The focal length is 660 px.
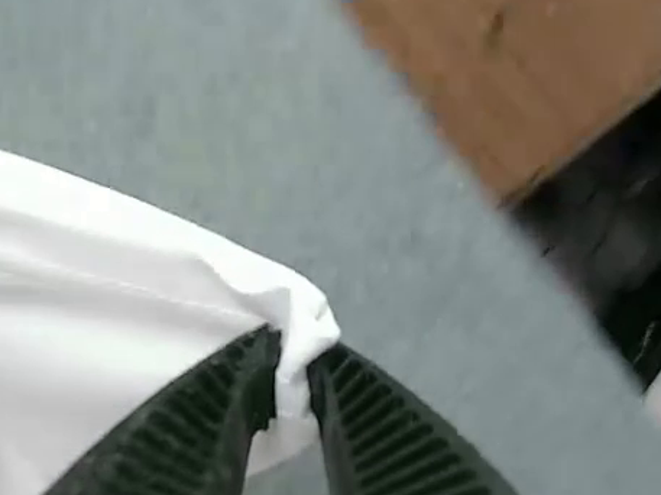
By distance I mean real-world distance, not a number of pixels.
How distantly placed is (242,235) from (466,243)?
0.504 ft

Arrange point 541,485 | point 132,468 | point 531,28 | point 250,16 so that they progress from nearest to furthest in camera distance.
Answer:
point 132,468
point 541,485
point 250,16
point 531,28

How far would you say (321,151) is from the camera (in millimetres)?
433

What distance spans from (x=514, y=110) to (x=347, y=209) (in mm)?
854

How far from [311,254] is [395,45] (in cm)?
94.8

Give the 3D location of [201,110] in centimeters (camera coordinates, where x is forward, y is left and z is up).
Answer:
(41.6, 8.1, 8.6)

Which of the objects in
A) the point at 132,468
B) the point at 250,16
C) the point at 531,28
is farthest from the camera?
the point at 531,28

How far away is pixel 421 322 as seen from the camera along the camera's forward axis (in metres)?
0.41

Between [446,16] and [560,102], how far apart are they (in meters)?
0.25

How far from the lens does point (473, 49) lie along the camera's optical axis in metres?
1.16

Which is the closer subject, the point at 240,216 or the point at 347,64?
the point at 240,216

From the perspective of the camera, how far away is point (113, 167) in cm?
38.2

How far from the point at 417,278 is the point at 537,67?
31.88 inches

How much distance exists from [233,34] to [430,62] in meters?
0.84

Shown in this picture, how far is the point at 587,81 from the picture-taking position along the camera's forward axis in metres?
1.07

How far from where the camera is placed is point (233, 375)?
11.2 cm

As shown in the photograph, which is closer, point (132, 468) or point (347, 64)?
point (132, 468)

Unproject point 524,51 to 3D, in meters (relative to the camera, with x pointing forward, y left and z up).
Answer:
(1.101, -0.324, 0.328)

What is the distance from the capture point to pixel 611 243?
58.30 inches

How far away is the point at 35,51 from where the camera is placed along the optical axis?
395 millimetres

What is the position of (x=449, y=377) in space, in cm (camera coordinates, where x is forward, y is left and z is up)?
(40.0, -7.2, -7.9)

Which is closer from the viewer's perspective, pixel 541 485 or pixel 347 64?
pixel 541 485

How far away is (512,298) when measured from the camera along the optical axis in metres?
0.44
